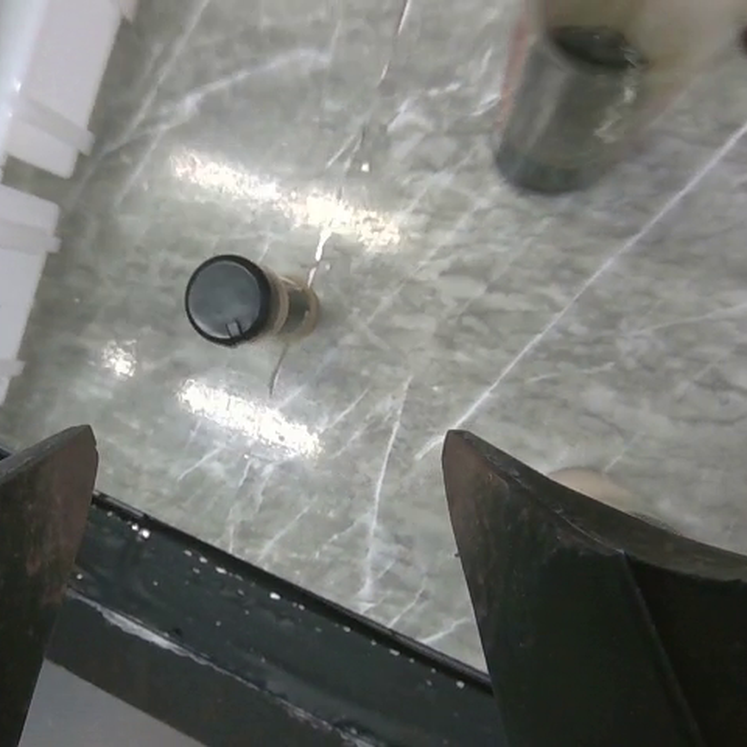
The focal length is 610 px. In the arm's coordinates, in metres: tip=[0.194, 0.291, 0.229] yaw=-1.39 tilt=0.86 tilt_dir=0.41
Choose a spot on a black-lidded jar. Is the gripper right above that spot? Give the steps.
Black-lidded jar: at (238, 302)
Where the gripper would land: (381, 383)
Offset right in the picture ≈ -0.050 m
Offset up in the picture ≈ 0.043 m
Picture right, in the arm's axes = (cos(yaw), sin(yaw)) = (cos(-1.39), sin(-1.39)) = (0.180, -0.984)
Picture up, in the arm's axes = (-sin(yaw), cos(yaw)) = (0.984, 0.180)
Move = offset right × picture right + offset up × picture up = -0.050 × (0.180, -0.984) + 0.043 × (0.984, 0.180) = (0.033, 0.057) m
New position = tip + move = (0.194, 0.291) + (0.033, 0.057) = (0.227, 0.348) m
Length of the move = √(0.033² + 0.057²) = 0.066 m
Lined up (within 0.02 m)? 0.066 ≥ 0.02, so no
